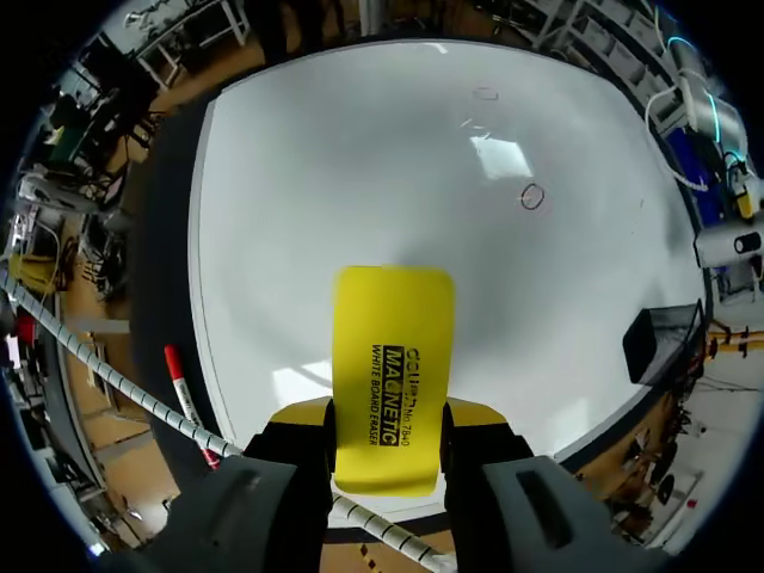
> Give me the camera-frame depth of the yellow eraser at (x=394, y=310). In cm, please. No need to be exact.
9 centimetres
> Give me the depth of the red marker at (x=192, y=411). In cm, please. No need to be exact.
18 centimetres
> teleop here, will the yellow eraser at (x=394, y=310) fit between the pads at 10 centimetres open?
Yes
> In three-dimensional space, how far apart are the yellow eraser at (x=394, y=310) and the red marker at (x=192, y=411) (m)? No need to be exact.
0.25 metres
